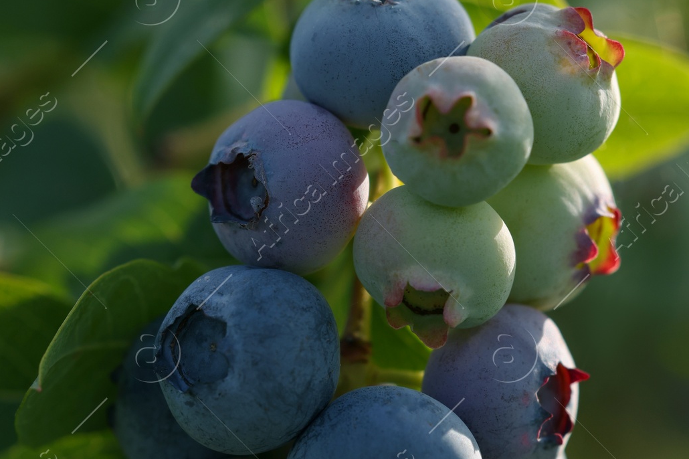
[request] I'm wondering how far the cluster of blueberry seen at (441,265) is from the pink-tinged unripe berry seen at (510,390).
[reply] 13 mm.
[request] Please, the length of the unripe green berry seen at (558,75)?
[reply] 13 mm.
